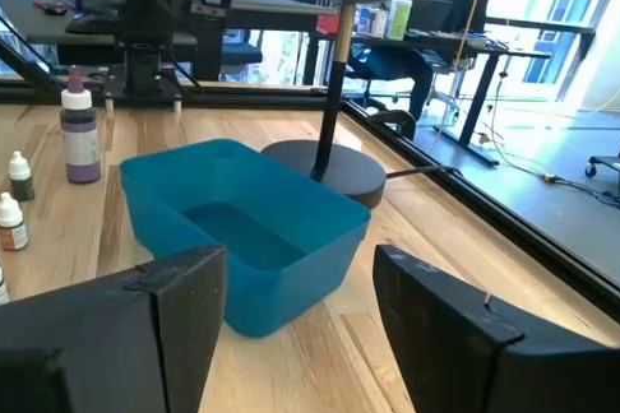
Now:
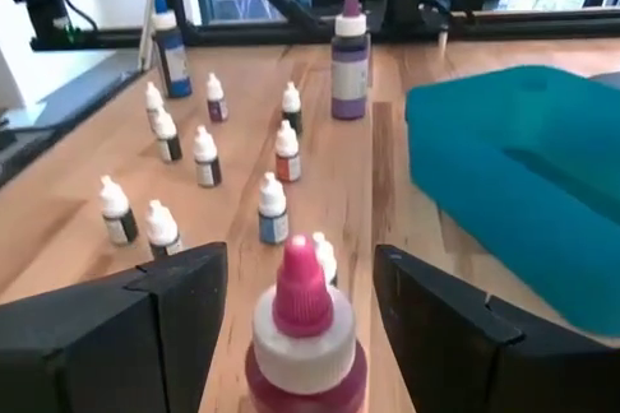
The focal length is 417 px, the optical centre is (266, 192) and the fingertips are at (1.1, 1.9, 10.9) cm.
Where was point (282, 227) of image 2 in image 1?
[0, 298]
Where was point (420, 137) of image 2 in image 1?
[134, 201]
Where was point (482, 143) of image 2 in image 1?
[173, 207]
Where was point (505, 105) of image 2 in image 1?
[206, 169]
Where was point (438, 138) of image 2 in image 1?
[149, 202]
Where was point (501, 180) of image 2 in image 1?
[186, 235]
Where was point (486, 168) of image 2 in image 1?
[177, 226]
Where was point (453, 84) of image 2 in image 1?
[161, 155]
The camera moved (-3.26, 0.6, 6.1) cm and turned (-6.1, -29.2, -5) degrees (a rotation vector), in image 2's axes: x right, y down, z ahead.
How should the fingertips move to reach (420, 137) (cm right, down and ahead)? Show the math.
In image 1: (134, 201)
Lens distortion: small
Without the rotation = (134, 201) rotated by (6.1, 29.2, 5) degrees = (353, 154)
Disparity in x = 353 − 420 = -67 px
Pixels from centre = 353 − 266 = 87 px
Depth = (focal length × move right − pixels from centre × move ahead) ÷ disparity = (417 × (-3.26) − 87 × 6.1) ÷ (-67) = (-1359.42 − 530.7) ÷ (-67) = -1890.12 ÷ (-67) = 28.2 cm
Right of the camera = (x − centre x) × depth ÷ focal length = (420 − 266) × 28.2 ÷ 417 = 10.4 cm
Down from the camera = (y − centre y) × depth ÷ focal length = (137 − 192) × 28.2 ÷ 417 = -3.7 cm
Offset = (right, down, depth) − fingertips = (10.4, -3.7, 28.2) − (1.1, 1.9, 10.9) = (9.3, -5.6, 17.3) cm
Would closing now pinch that exact spot? no
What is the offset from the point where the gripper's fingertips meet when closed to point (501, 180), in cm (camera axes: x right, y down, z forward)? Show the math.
In image 1: (186, 235)
Lens distortion: small
Without the rotation = (186, 235) rotated by (6.1, 29.2, 5) degrees = (402, 193)
Disparity in x = 402 − 501 = -99 px
Pixels from centre = 402 − 266 = 136 px
Depth = (focal length × move right − pixels from centre × move ahead) ÷ disparity = (417 × (-3.26) − 136 × 6.1) ÷ (-99) = (-1359.42 − 829.6) ÷ (-99) = -2189.02 ÷ (-99) = 22.1 cm
Right of the camera = (x − centre x) × depth ÷ focal length = (501 − 266) × 22.1 ÷ 417 = 12.5 cm
Down from the camera = (y − centre y) × depth ÷ focal length = (180 − 192) × 22.1 ÷ 417 = -0.6 cm
Offset = (right, down, depth) − fingertips = (12.5, -0.6, 22.1) − (1.1, 1.9, 10.9) = (11.4, -2.5, 11.2) cm
Would closing now pinch that exact spot? no
